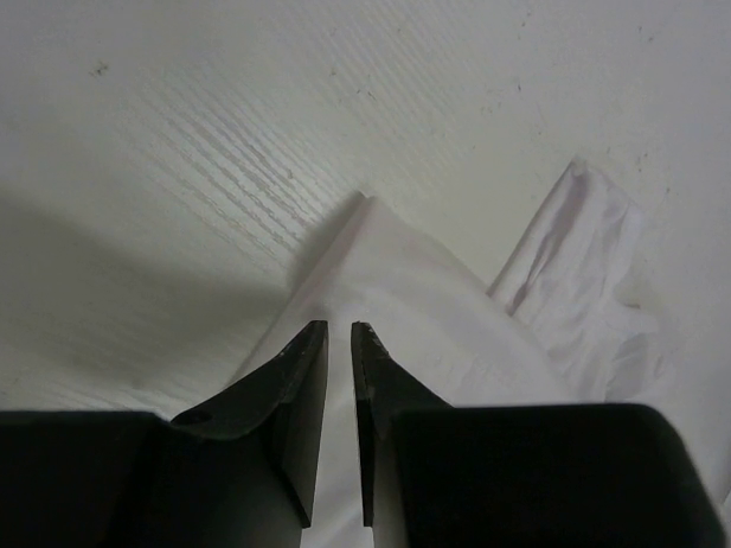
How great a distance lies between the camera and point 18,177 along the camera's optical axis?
4.26 inches

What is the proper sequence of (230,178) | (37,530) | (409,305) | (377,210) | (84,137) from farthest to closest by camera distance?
(409,305), (377,210), (230,178), (84,137), (37,530)

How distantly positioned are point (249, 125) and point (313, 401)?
0.268 ft

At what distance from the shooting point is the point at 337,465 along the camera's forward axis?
0.188m

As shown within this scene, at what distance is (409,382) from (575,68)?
18.6cm

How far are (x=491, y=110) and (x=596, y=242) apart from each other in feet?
0.328

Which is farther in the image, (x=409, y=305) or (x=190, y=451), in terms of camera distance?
(x=409, y=305)

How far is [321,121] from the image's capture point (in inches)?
5.86

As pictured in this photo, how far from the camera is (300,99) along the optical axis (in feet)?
0.470

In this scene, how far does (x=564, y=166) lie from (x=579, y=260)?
51 mm

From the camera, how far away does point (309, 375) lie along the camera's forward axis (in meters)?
0.106

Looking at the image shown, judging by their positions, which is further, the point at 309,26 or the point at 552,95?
the point at 552,95

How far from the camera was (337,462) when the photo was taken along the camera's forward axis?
187 mm

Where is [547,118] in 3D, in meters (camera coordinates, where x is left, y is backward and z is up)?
(-0.082, -0.209, 0.070)

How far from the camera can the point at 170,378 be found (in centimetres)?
14.1

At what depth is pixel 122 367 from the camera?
0.132 meters

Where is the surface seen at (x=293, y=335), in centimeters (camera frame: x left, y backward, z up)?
(2.5, -16.1, -2.1)

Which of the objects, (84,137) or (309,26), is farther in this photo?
(309,26)

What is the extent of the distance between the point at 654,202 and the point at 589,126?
0.089 m

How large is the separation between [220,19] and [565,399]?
26.0 cm

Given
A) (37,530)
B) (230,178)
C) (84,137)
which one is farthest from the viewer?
(230,178)

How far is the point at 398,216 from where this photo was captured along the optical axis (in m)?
0.175

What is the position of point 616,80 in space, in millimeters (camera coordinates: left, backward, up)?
(-124, -231, 95)
